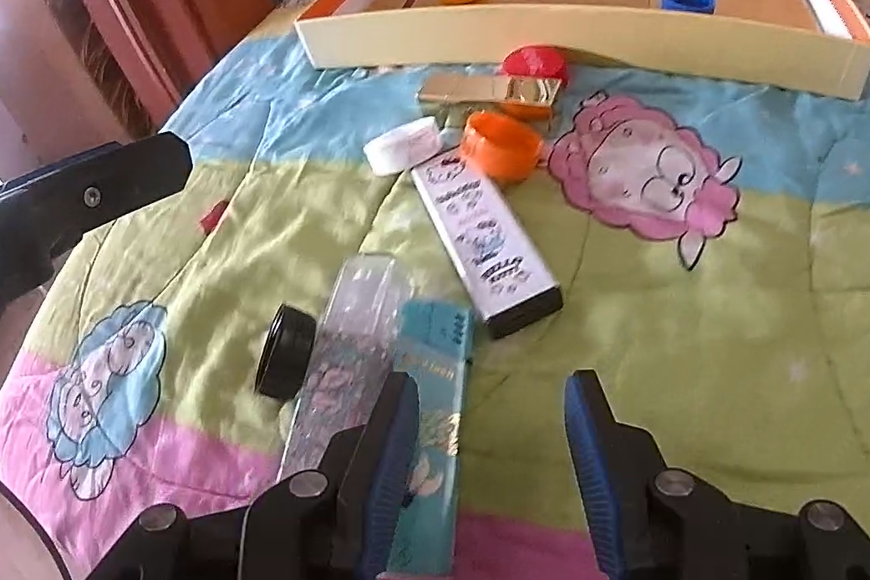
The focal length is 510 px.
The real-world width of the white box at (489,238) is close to 1.0 inches.
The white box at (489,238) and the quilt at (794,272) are 4.1 inches apart.
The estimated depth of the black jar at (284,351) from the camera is 5.7 inches.
